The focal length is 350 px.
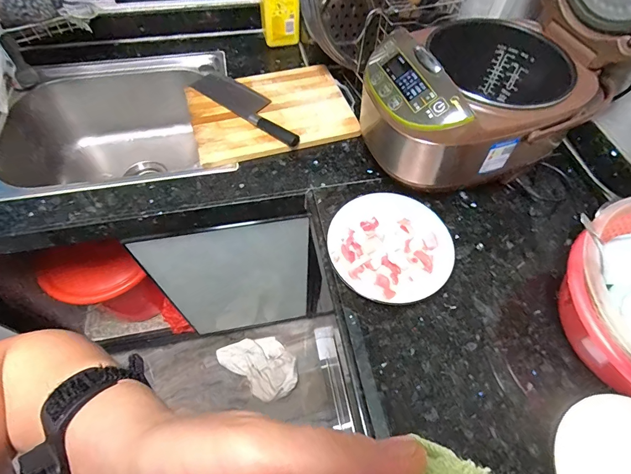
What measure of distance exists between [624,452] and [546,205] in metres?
0.402

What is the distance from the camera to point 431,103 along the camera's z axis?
1.592ft

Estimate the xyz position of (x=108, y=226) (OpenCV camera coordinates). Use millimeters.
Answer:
(-347, -18, 590)

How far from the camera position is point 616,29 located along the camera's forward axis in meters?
0.514

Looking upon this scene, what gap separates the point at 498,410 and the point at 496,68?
0.585 meters

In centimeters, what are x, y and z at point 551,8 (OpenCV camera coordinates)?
(39.9, -38.6, 59.4)

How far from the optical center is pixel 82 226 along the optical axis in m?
0.591

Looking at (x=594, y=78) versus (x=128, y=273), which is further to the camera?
(x=128, y=273)

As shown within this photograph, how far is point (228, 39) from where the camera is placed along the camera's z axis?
0.895 meters

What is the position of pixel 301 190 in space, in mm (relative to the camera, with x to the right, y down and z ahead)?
(-25, -84, 642)

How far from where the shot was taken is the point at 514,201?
2.137 feet

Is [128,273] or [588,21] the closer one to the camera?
[588,21]

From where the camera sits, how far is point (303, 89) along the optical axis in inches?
30.42

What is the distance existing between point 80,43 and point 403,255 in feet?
2.798

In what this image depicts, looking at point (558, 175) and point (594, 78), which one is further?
point (558, 175)

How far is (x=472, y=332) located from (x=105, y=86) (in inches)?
36.01

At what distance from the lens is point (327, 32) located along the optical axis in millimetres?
704

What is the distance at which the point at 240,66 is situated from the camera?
869 mm

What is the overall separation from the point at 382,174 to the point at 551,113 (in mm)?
276

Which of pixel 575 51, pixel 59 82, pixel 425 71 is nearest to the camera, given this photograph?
pixel 425 71

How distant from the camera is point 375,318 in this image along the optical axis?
0.527 m

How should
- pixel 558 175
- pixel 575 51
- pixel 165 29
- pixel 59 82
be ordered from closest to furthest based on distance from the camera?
pixel 575 51 < pixel 558 175 < pixel 59 82 < pixel 165 29

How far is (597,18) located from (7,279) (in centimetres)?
123.5
